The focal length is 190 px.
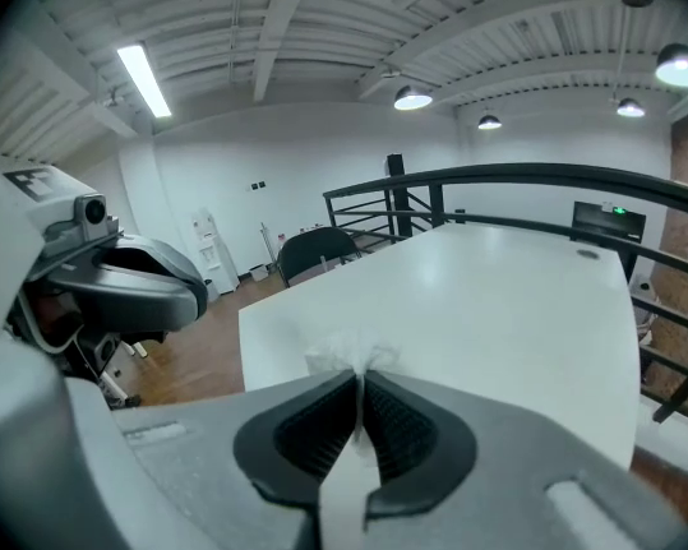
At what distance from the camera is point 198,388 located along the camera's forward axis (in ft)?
3.804

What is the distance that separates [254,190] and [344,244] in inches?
91.52

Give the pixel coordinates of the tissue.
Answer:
(354,359)

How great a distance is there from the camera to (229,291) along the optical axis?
8.662 ft

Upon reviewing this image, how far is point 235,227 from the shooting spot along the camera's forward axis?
266.0 centimetres

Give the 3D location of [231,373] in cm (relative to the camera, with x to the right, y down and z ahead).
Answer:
(-85.5, 73.5, 127.2)

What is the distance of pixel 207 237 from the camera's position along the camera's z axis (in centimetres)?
234.9

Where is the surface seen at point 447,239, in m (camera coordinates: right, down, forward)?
(0.327, -0.114, 0.555)

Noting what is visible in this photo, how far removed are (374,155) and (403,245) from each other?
11.283 ft

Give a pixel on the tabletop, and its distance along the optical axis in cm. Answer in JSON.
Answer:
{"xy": [488, 305], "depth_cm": 26.1}

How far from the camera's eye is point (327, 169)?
299.4 centimetres

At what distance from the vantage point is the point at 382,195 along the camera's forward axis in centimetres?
336.2

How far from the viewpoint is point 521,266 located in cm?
32.2

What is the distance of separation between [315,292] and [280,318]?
99 mm

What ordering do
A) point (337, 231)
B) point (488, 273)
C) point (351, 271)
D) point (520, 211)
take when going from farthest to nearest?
point (520, 211), point (337, 231), point (351, 271), point (488, 273)

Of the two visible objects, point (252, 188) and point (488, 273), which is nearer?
point (488, 273)

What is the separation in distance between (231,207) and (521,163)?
3.161 meters

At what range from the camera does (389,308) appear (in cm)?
32.9

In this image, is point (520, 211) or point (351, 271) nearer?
point (351, 271)
